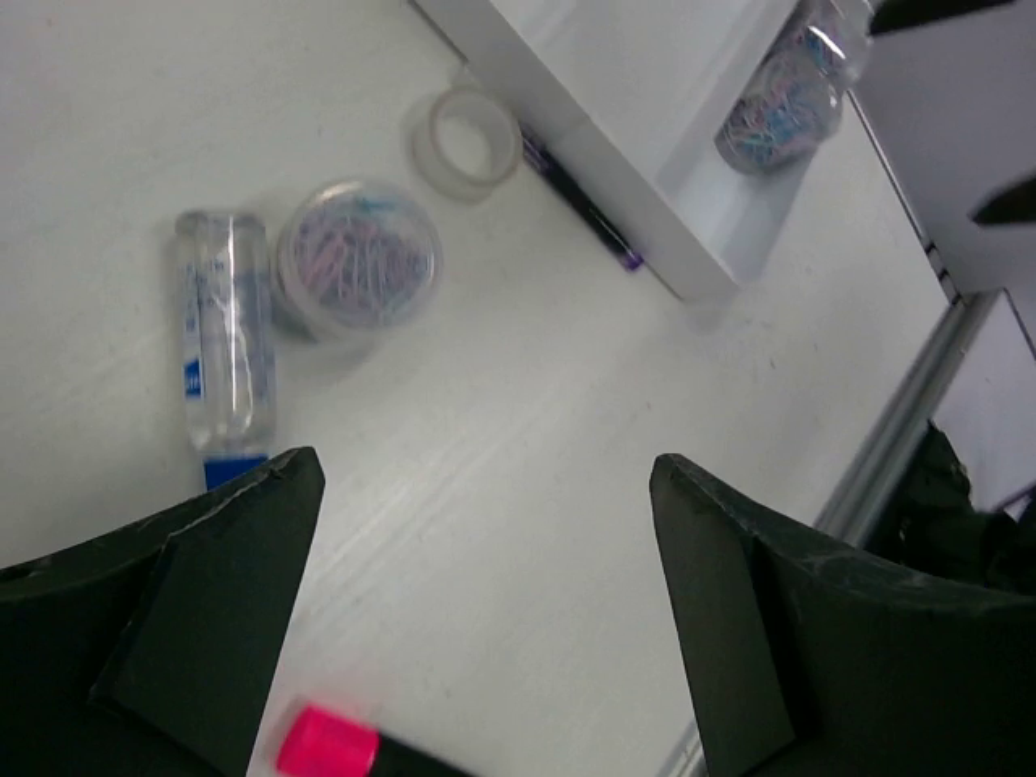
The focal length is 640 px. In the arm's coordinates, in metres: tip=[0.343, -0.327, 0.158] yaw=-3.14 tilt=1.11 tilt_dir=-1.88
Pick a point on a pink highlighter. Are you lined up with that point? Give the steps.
Pink highlighter: pixel (326, 745)
Where the gripper would land if lowered vertically: (323, 473)
Gap right in the image ≈ 0.002 m
Gap up in the image ≈ -0.105 m
Image right, in the arm's axes = (cos(yaw), sin(yaw)) = (cos(-3.14), sin(-3.14)) = (-1.000, -0.002)
Image up, in the arm's axes = (-sin(yaw), cos(yaw)) = (0.002, -1.000)
Move = gap right × image right + gap up × image up = 0.002 × (-1.000, -0.002) + (-0.105) × (0.002, -1.000) = (-0.002, 0.105) m
Goal = tip + move = (0.343, -0.327) + (-0.002, 0.105) = (0.341, -0.222) m
Length of the move = √((-0.002)² + 0.105²) = 0.105 m
Lined up (within 0.02 m)? 0.105 ≥ 0.02, so no
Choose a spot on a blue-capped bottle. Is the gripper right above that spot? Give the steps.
Blue-capped bottle: pixel (220, 246)
Where the gripper would land if lowered vertically: (323, 473)
Gap right in the image ≈ -0.049 m
Gap up in the image ≈ 0.083 m
Image right, in the arm's axes = (cos(yaw), sin(yaw)) = (cos(-3.14), sin(-3.14)) = (-1.000, -0.002)
Image up, in the arm's axes = (-sin(yaw), cos(yaw)) = (0.002, -1.000)
Move = gap right × image right + gap up × image up = -0.049 × (-1.000, -0.002) + 0.083 × (0.002, -1.000) = (0.049, -0.083) m
Goal = tip + move = (0.343, -0.327) + (0.049, -0.083) = (0.392, -0.410) m
Length of the move = √(0.049² + (-0.083)²) = 0.096 m
Lined up (within 0.02 m)? 0.096 ≥ 0.02, so no
